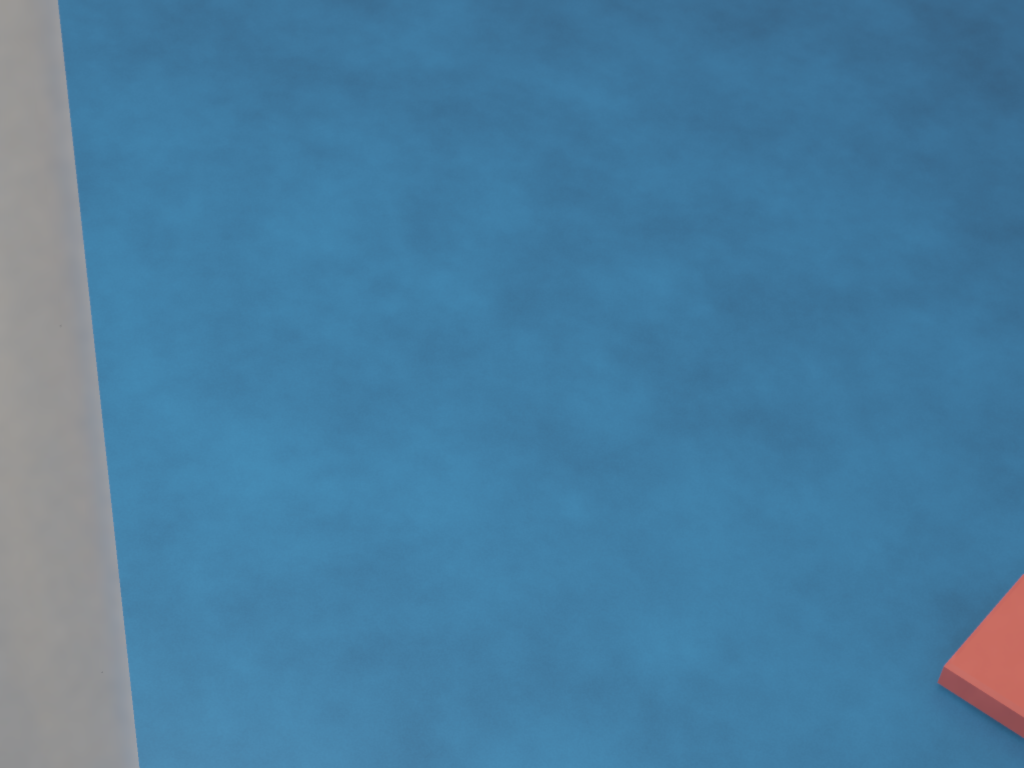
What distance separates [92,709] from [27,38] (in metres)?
0.196

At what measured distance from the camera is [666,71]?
4.145ft

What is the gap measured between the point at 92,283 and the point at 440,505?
0.686 feet

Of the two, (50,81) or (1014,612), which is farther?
(1014,612)

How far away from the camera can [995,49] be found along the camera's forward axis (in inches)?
51.79

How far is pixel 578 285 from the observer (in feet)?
3.705

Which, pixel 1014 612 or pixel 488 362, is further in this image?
pixel 488 362

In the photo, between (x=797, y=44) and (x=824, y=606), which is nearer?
(x=824, y=606)

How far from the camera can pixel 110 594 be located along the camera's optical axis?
54.9cm

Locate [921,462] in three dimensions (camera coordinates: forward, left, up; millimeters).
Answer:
(1069, -190, -36)

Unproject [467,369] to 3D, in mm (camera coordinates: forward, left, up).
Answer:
(1078, 21, 7)

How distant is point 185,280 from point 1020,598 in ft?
1.361

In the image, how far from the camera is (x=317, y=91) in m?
1.215

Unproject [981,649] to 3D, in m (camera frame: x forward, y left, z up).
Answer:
(0.972, -0.198, -0.112)

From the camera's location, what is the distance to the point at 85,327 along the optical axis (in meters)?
0.492

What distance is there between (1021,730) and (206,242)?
1.474 ft

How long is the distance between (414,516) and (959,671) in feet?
0.795

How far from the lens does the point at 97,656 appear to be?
1.798 feet

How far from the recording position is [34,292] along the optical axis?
462mm

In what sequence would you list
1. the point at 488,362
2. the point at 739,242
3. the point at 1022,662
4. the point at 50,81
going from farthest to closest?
the point at 739,242, the point at 488,362, the point at 1022,662, the point at 50,81

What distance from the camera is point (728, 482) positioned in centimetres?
104.6

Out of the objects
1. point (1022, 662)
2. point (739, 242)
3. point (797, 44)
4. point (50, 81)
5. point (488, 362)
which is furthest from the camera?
point (797, 44)

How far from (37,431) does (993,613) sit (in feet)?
1.955
